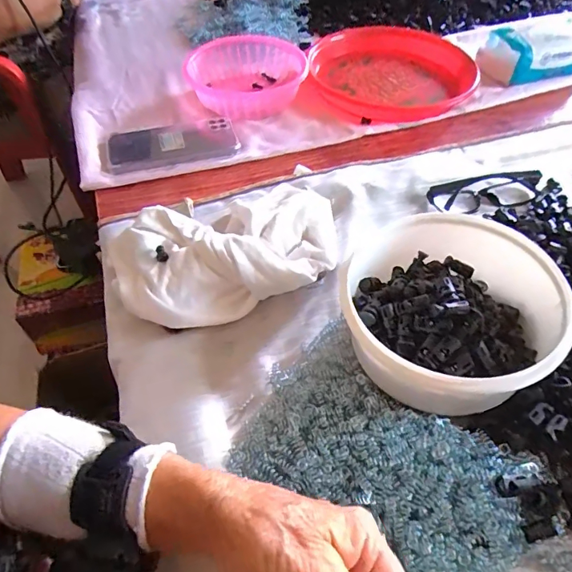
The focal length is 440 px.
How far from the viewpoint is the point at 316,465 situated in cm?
31.7

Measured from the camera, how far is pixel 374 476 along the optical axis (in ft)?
1.008

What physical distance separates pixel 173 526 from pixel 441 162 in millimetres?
520

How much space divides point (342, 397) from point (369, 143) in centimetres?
40.8

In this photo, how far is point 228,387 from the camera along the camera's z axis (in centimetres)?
37.8

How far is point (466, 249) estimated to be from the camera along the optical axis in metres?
0.446

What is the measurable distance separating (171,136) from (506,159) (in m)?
0.455

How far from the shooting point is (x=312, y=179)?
0.554 m

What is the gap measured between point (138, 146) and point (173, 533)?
20.84 inches

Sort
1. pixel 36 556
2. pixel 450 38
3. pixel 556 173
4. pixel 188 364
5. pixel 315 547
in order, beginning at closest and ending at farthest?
pixel 315 547
pixel 36 556
pixel 188 364
pixel 556 173
pixel 450 38

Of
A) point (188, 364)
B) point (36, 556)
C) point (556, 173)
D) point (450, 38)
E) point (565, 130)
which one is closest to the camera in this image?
point (36, 556)

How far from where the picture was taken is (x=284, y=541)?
0.715ft

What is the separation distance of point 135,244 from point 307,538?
1.010ft

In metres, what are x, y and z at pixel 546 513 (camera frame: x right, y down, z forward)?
(0.173, 0.151, 0.295)

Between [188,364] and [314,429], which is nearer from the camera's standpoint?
[314,429]

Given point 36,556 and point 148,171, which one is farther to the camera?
point 148,171

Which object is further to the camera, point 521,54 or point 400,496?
point 521,54

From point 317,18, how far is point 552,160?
646 mm

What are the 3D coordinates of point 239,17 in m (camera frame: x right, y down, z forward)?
(-0.102, -0.583, 0.964)

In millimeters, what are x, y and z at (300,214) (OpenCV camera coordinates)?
(14, -70, 431)

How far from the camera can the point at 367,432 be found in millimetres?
329

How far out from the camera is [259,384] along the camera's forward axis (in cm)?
37.6

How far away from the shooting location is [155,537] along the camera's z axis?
0.255m
